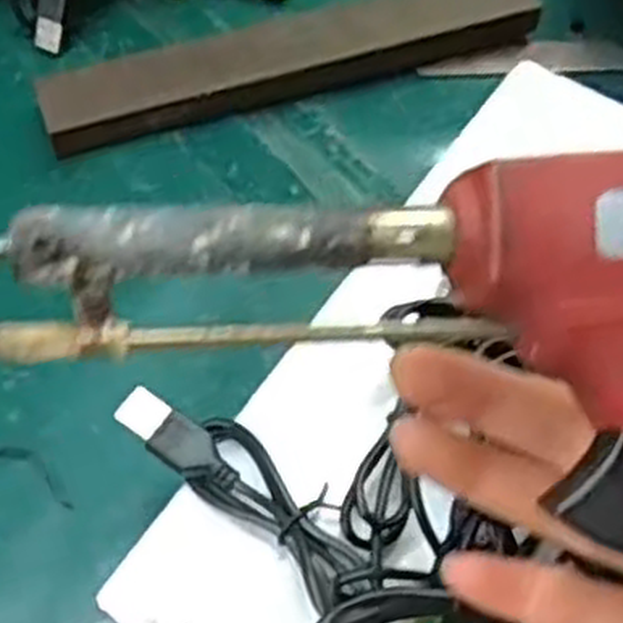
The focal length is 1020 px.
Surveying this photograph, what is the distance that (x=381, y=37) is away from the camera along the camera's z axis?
0.437m

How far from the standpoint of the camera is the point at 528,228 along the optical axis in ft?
0.621

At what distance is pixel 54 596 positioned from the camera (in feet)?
1.032

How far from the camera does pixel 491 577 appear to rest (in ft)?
0.763

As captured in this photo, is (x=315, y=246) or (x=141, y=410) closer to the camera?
(x=315, y=246)

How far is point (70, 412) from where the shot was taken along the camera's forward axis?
13.58 inches

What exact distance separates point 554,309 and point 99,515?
0.192m

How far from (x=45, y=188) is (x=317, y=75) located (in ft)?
0.398

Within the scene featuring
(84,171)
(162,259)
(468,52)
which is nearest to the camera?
(162,259)

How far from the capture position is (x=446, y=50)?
0.440 metres

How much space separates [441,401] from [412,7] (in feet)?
0.847

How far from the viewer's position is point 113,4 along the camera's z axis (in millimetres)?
448

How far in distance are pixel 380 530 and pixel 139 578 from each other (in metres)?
0.069

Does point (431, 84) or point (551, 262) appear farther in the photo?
point (431, 84)

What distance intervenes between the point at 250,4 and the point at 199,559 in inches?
10.38

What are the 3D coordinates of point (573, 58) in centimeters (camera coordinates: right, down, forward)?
(11.3, -10.8, 45.1)

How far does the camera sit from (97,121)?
40.6 cm

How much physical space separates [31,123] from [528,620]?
0.283 meters

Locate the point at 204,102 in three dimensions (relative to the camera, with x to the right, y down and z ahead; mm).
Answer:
(-44, -84, 417)

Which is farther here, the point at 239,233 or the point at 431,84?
the point at 431,84

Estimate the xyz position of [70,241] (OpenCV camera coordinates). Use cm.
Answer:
(-4.3, -1.2, 18.1)

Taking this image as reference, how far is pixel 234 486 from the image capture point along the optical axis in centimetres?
29.2

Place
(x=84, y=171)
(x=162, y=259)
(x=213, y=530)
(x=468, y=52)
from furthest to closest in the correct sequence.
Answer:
(x=468, y=52) > (x=84, y=171) > (x=213, y=530) > (x=162, y=259)
